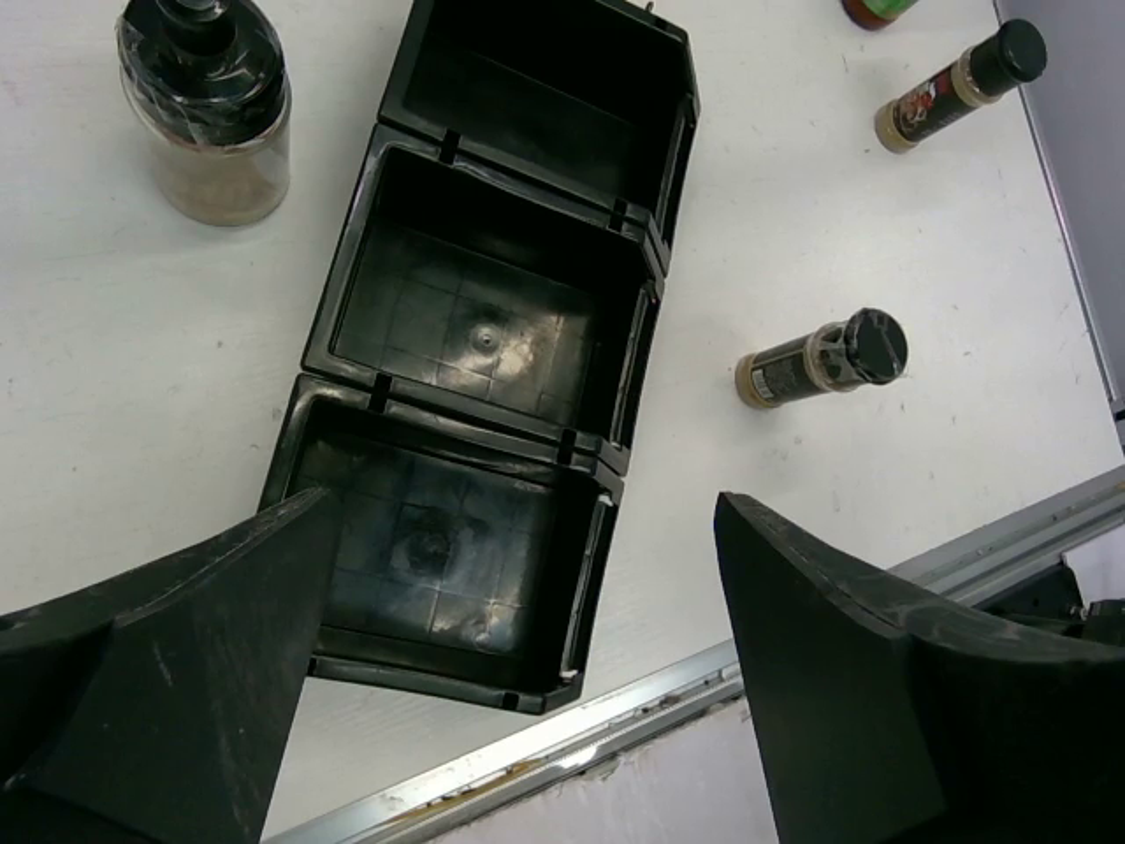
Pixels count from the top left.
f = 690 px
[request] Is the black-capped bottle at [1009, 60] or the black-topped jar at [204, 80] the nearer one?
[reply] the black-topped jar
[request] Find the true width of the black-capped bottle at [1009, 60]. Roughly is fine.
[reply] 3 centimetres
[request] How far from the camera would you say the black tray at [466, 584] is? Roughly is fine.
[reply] 38 centimetres
